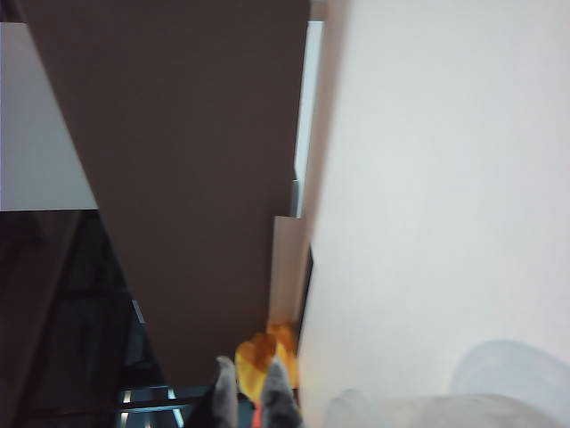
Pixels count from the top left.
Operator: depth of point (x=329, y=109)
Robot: About 48.4cm.
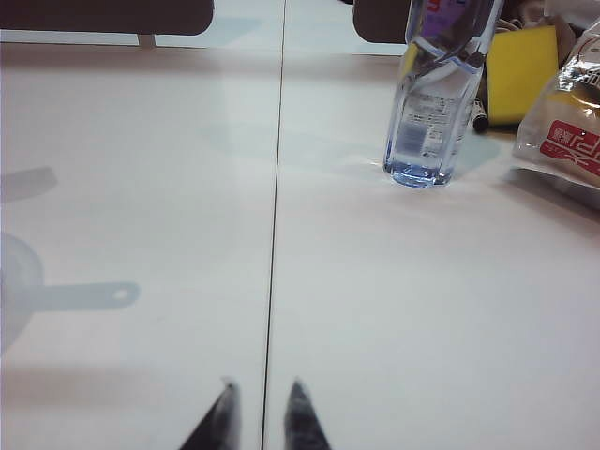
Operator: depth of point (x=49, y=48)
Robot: About 61.1cm.
